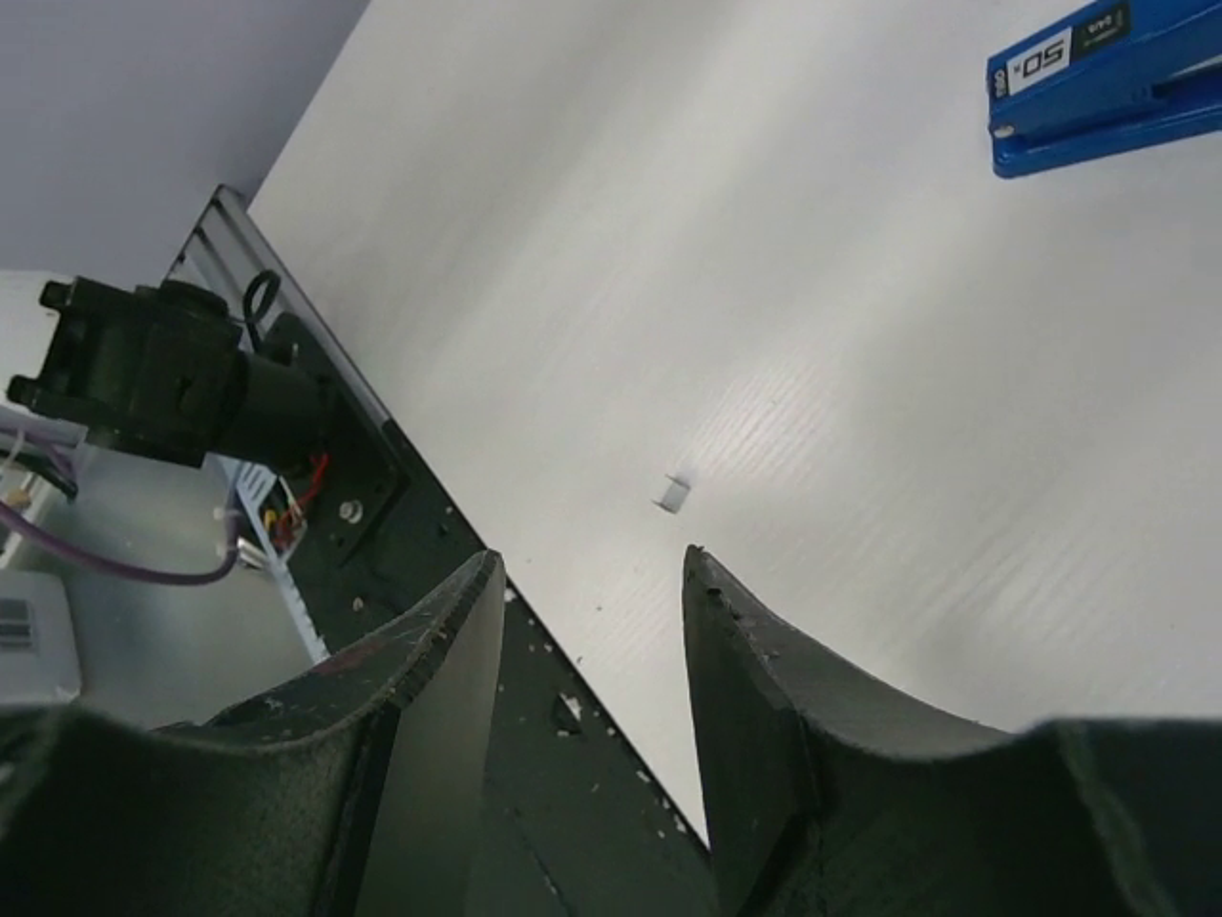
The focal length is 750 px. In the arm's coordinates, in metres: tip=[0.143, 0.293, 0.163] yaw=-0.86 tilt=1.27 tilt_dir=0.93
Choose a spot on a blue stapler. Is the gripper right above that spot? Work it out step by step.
Blue stapler: pixel (1121, 77)
Going straight down, the gripper lands at: (834, 633)
Gap right in the picture ≈ 0.116 m
Gap up in the picture ≈ 0.155 m
Picture right, in the arm's axes = (cos(yaw), sin(yaw)) = (cos(-0.86), sin(-0.86)) = (0.652, -0.758)
Picture up, in the arm's axes = (-sin(yaw), cos(yaw)) = (0.758, 0.652)
Move = gap right · picture right + gap up · picture up = 0.116 · (0.652, -0.758) + 0.155 · (0.758, 0.652) = (0.193, 0.013) m
Goal = tip + move = (0.143, 0.293) + (0.193, 0.013) = (0.336, 0.306) m
Distance to move = √(0.193² + 0.013²) = 0.193 m
Lined up (within 0.02 m)? 0.193 ≥ 0.02, so no
